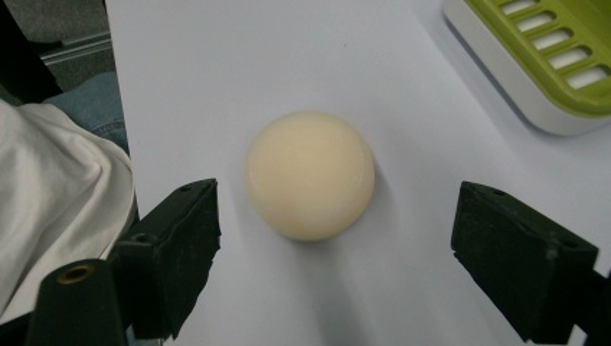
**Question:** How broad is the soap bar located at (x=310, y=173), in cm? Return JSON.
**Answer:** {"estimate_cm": 6.3}

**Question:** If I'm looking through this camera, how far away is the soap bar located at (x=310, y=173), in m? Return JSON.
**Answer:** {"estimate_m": 0.146}

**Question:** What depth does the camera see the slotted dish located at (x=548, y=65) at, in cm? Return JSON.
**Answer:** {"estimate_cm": 16.4}

